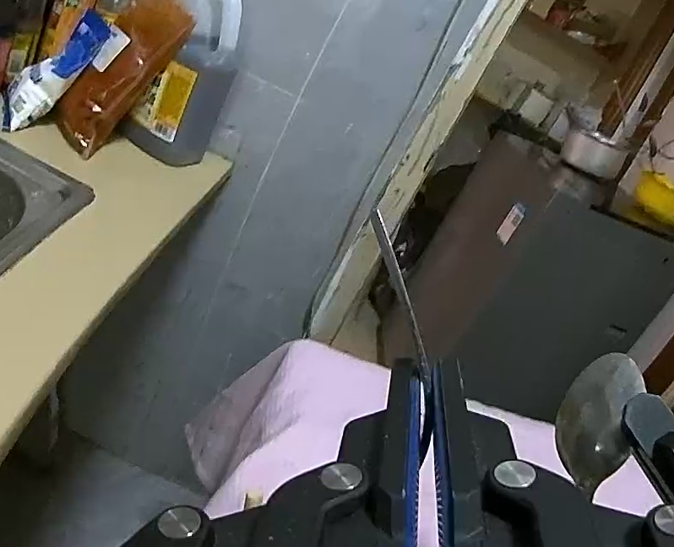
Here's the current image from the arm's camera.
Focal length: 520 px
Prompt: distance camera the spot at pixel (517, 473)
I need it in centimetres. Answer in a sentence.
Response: The camera is separated from the spot at pixel (517, 473) by 8 cm.

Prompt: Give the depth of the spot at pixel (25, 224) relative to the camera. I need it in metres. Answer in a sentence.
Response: Along the camera's viewing axis, the spot at pixel (25, 224) is 0.41 m out.

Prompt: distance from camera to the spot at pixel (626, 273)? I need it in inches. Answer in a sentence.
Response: The spot at pixel (626, 273) has a depth from the camera of 45 in.

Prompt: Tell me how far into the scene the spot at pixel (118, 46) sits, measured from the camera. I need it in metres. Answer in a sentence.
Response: The distance from the camera to the spot at pixel (118, 46) is 0.52 m.

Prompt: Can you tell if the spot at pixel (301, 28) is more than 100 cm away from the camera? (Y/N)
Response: N

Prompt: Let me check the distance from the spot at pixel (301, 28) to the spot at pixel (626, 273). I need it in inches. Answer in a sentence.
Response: As the crow flies, the spot at pixel (301, 28) to the spot at pixel (626, 273) is 38 in.

